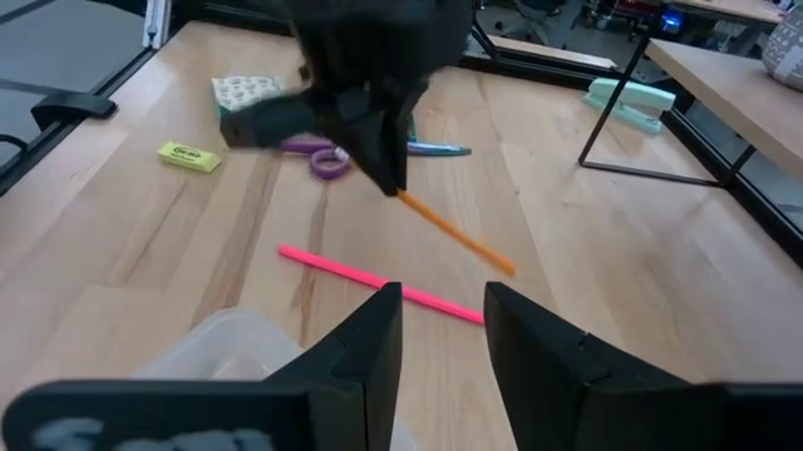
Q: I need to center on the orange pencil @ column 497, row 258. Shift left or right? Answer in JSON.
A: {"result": "right"}
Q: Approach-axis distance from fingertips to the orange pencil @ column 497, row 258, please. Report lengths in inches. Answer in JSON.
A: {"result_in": 8.4}
